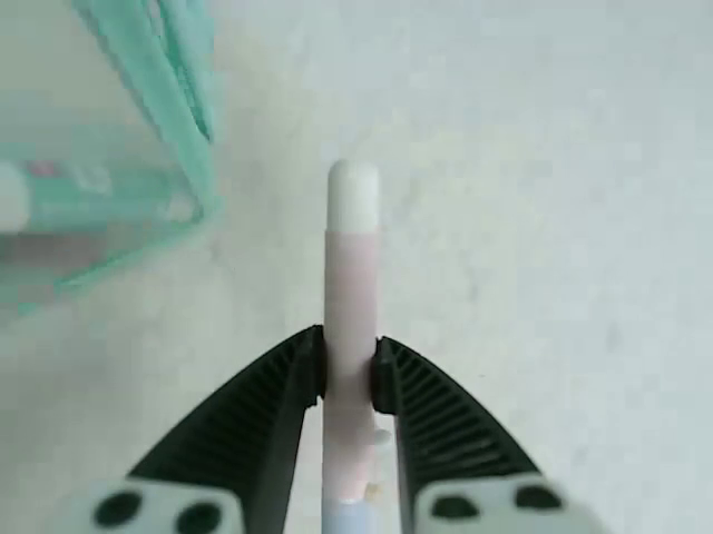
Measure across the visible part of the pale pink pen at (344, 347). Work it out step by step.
Physical span: about 1.3 cm
Opposite edges: (325, 347), (375, 347)
Apparent span = 375 - 325 = 50 px
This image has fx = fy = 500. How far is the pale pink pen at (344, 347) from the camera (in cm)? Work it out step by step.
Distance from the camera = focal length * physical span / apparent span = 500 * 1.3 / 50 = 13.0 cm
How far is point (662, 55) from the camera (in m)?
0.248
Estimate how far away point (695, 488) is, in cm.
24.4
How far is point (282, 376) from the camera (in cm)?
11.5
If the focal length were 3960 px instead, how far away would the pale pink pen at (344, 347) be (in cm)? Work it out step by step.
Distance from the camera = focal length * physical span / apparent span = 3960 * 1.3 / 50 = 103.0 cm
